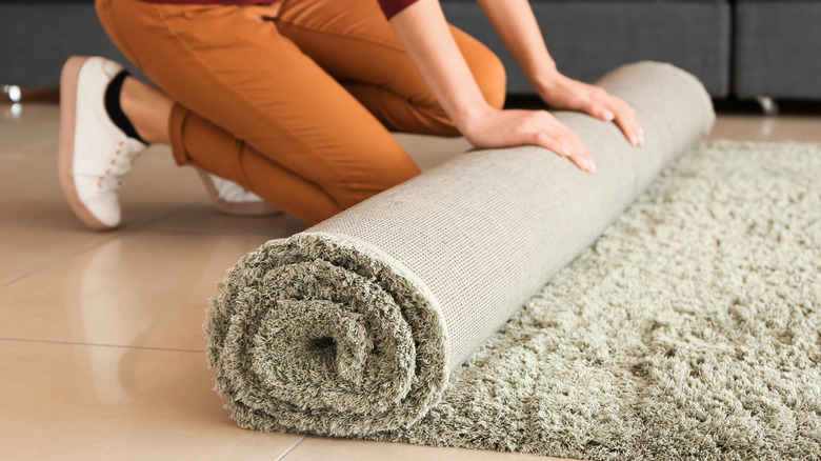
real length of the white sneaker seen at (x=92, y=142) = 0.27 metres
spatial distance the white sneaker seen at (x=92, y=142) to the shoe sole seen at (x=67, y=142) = 0.04 metres
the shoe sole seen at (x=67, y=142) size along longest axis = 0.26 metres
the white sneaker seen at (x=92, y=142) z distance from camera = 2.26 metres
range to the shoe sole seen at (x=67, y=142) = 2.27 metres
